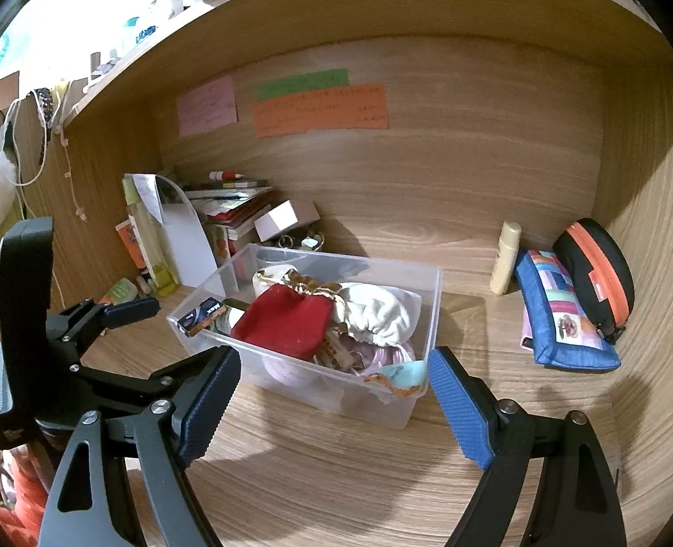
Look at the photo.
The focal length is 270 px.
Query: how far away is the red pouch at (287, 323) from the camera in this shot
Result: 231 mm
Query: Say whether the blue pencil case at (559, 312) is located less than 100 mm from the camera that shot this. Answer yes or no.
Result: no
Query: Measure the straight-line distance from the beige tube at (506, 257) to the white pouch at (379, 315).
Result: 203 mm
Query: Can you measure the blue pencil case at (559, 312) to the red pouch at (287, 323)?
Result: 272 mm
